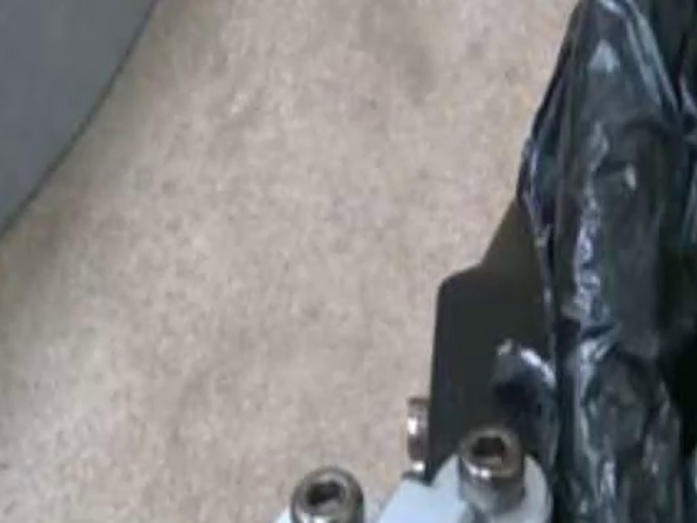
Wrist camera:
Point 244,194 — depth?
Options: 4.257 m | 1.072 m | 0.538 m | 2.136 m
0.538 m
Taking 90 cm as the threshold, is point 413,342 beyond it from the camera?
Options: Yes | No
No
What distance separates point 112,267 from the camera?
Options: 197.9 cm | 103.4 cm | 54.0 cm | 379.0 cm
54.0 cm
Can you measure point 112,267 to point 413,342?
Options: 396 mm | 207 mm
207 mm
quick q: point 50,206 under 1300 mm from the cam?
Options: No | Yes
Yes
